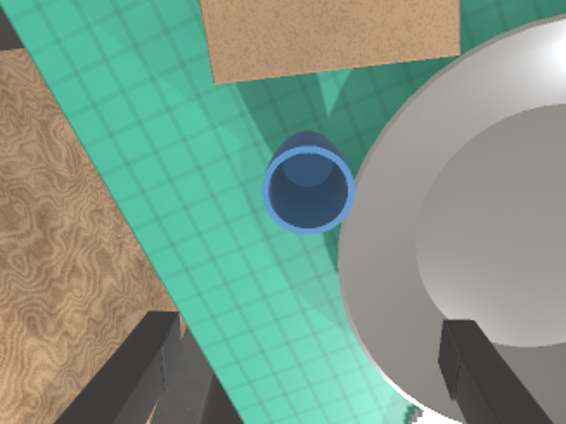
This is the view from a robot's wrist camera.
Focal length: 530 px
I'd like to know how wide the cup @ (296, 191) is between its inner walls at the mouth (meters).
0.039
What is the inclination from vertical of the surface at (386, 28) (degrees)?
90
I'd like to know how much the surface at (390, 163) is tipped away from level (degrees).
32
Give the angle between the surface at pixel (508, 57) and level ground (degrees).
32
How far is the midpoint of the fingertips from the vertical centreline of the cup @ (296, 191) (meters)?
0.004
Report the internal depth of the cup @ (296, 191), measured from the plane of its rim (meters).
0.055
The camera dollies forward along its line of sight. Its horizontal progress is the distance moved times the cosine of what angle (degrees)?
70
